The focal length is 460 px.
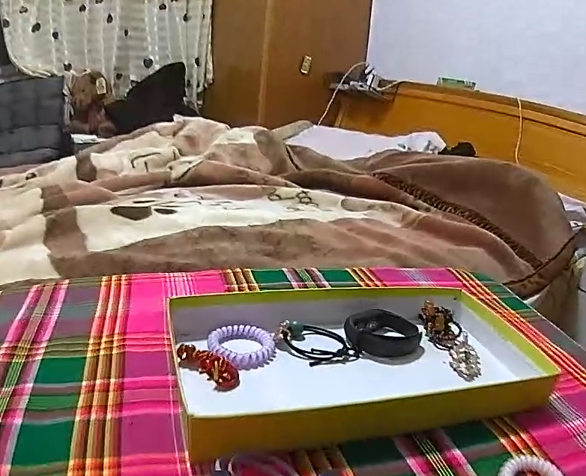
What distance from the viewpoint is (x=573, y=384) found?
0.345m

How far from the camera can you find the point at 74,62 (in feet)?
7.474

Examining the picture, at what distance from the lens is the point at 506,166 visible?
1004 millimetres

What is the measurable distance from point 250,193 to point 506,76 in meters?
1.121

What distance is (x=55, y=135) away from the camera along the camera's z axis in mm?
2157

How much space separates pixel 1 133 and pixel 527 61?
2.431m

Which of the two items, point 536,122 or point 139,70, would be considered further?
point 139,70

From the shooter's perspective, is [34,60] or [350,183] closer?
[350,183]

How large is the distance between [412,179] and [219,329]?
2.894ft

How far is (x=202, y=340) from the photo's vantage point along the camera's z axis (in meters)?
0.353

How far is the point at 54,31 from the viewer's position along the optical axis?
2.155 m

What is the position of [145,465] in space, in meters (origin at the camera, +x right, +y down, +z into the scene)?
(-0.082, 0.121, 0.219)

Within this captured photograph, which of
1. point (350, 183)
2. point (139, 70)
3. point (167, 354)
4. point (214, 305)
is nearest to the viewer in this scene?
point (167, 354)

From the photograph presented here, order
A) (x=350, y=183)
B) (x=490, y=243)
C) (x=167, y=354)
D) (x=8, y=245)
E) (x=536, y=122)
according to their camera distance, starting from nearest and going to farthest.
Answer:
(x=167, y=354) → (x=8, y=245) → (x=490, y=243) → (x=350, y=183) → (x=536, y=122)

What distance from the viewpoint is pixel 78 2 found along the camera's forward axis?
2.173 meters

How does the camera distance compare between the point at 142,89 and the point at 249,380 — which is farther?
the point at 142,89

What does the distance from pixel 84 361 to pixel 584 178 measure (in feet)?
4.615

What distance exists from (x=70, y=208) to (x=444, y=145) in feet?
4.346

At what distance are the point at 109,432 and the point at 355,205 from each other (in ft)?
2.971

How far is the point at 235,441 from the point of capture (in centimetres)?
22.8

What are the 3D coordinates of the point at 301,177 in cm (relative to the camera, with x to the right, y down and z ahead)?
(2.4, -17.3, 130.2)

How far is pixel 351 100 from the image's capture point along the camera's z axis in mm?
2220

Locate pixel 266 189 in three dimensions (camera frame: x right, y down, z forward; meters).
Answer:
(-0.063, -0.120, 1.121)
